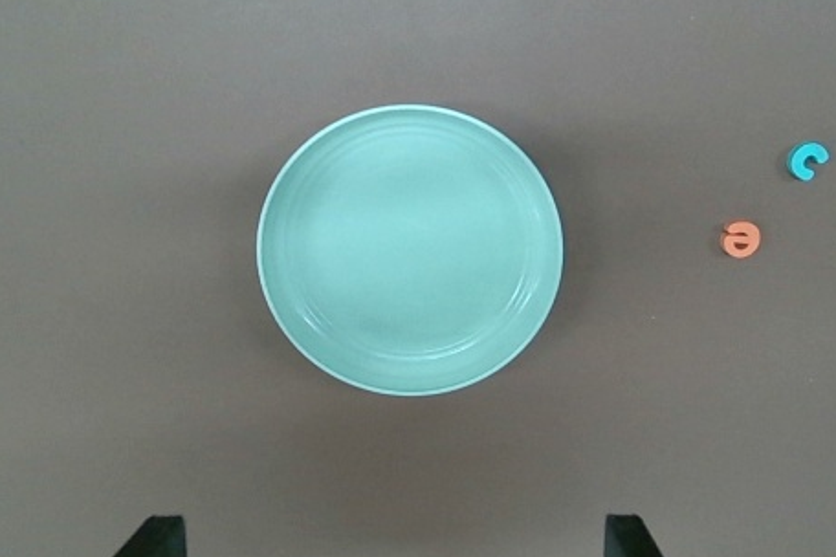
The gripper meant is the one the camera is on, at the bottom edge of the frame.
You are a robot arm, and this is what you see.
To aim at the small orange letter seen at [743, 237], where should the TCP go, across and up or down?
A: right by 216 mm / up by 51 mm
B: left by 216 mm / down by 51 mm
C: right by 216 mm / down by 51 mm
D: left by 216 mm / up by 51 mm

A: right by 216 mm / up by 51 mm

Compute the distance along the gripper's forward axis from the finger tips to the green plate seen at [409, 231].
A: 319 mm
B: 645 mm

A: 319 mm

Along the approach direction, how far must the gripper still advance to reach the small orange letter seen at [743, 237]?
A: 327 mm
B: 642 mm

A: 327 mm

Is my end effector aligned on the green plate inside 30 mm?
A: No
B: Yes

A: No

